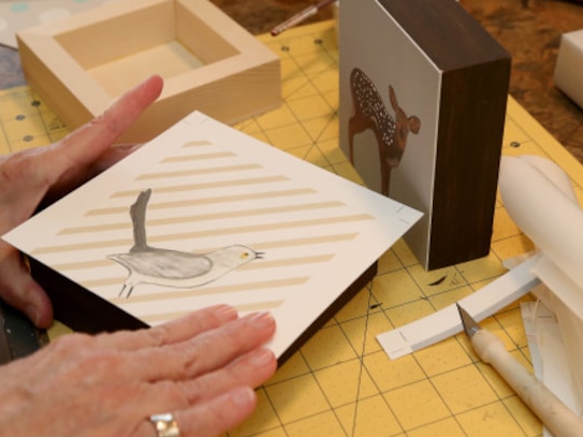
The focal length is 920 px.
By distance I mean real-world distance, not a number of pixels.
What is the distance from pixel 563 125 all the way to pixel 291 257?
0.41m

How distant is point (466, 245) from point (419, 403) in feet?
0.59

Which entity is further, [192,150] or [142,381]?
[192,150]

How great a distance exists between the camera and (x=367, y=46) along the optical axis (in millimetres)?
857

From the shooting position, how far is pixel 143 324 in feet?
2.42

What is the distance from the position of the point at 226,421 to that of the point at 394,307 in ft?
0.71

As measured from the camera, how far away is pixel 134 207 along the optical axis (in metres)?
0.83

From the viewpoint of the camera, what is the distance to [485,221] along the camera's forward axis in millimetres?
831

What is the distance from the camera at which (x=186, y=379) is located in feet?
2.26

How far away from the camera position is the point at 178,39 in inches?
45.2

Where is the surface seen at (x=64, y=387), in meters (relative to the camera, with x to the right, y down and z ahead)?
(-0.16, 0.12, 0.66)

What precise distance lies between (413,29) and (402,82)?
0.05 metres

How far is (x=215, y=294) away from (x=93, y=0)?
67cm

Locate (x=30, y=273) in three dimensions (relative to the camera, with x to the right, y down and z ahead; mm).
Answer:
(-231, 48, 817)

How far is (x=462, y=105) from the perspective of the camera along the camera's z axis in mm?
741

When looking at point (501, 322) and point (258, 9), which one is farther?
point (258, 9)

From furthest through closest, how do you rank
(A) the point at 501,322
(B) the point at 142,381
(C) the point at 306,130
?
(C) the point at 306,130 > (A) the point at 501,322 > (B) the point at 142,381

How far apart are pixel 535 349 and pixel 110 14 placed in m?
0.63

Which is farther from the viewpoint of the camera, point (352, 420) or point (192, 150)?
point (192, 150)

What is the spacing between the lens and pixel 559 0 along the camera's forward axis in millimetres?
1212

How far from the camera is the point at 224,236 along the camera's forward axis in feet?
2.62

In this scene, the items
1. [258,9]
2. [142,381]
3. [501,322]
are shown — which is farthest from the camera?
[258,9]

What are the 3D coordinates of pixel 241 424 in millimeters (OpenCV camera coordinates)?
(-39, 160, 720)
